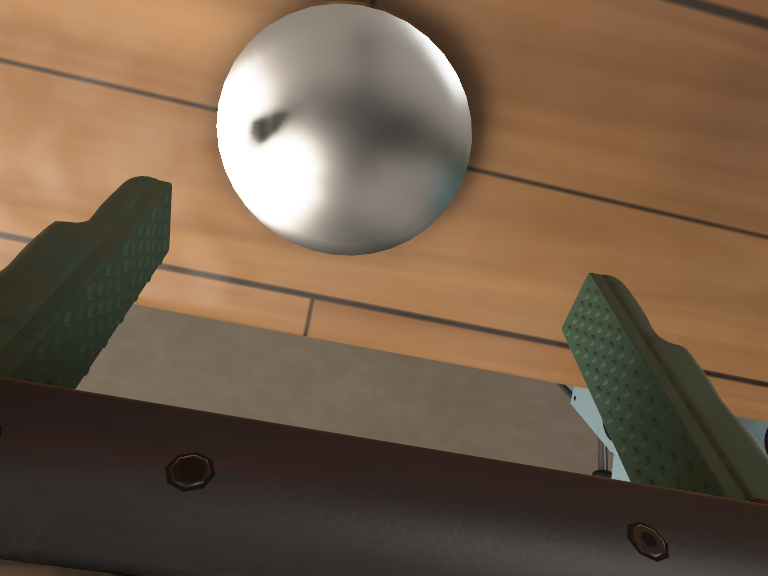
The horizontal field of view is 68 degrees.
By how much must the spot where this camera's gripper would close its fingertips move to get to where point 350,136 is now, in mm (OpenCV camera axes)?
(-9, -37, 14)

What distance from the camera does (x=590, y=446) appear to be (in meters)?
1.34

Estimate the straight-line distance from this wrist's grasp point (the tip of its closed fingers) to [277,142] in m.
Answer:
0.05

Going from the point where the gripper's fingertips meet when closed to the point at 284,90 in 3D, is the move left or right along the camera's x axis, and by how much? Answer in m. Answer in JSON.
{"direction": "left", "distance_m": 0.027}

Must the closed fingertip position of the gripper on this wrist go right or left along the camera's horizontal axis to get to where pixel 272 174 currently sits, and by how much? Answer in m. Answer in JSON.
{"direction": "left", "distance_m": 0.033}

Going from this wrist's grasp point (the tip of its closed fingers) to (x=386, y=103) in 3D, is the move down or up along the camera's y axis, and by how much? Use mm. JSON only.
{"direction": "up", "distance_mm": 45}

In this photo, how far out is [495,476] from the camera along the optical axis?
0.218 feet

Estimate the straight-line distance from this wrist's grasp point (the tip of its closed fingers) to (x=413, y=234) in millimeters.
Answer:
36

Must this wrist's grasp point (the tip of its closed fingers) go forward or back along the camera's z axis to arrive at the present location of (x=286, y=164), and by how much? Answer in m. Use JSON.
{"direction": "forward", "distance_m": 0.019}

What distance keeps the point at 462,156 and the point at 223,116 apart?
0.07 meters

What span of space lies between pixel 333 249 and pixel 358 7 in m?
0.07

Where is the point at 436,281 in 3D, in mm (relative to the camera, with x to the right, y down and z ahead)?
(19, -2, 205)

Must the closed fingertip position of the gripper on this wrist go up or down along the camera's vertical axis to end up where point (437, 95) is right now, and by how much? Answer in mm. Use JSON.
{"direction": "up", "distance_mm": 47}

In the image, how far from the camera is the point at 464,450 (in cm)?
134.4

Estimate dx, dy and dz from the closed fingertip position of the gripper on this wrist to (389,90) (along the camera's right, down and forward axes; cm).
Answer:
(0.2, -4.8, 0.7)

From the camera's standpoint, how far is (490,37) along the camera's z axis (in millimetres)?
162

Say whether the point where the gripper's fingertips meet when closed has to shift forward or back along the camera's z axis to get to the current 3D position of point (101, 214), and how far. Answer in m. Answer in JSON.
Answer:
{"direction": "back", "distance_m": 0.033}

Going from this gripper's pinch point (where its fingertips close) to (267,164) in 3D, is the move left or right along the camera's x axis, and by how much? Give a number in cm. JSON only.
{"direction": "left", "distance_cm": 3.5}

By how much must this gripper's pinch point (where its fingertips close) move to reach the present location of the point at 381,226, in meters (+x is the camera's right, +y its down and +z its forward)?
(0.000, -0.012, 0.030)

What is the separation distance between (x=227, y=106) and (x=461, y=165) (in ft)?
0.23
